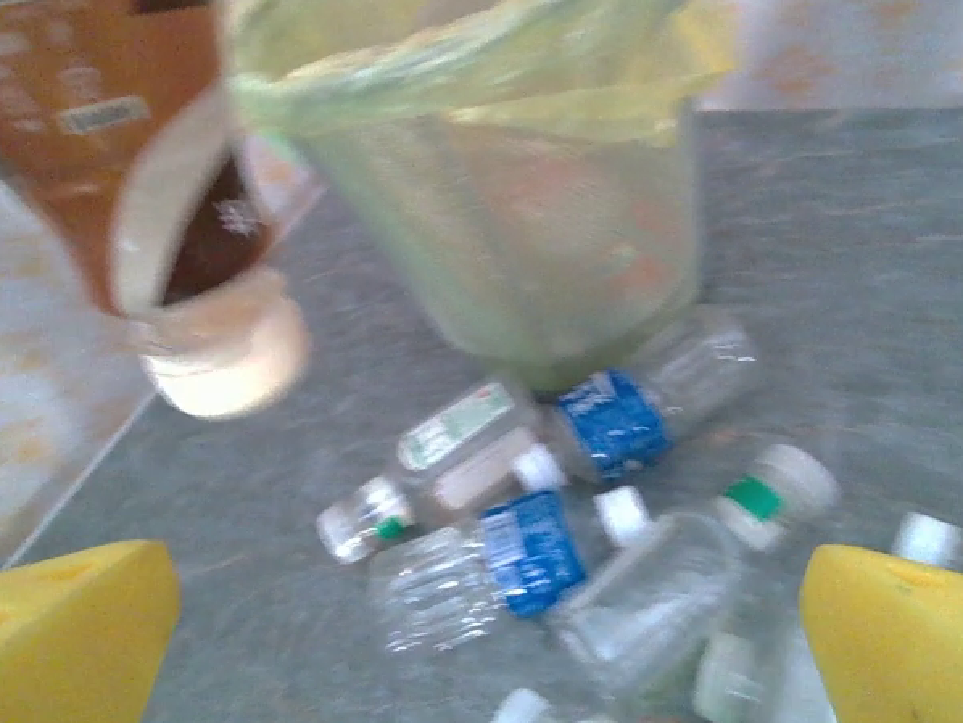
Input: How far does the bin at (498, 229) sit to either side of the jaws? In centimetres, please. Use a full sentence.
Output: The lateral move that lines the hand up with the bin at (498, 229) is 0.5 cm right.
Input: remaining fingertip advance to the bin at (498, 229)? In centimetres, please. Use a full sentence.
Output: Along where the gripper points, the separation between its tips and the bin at (498, 229) is 25.0 cm.
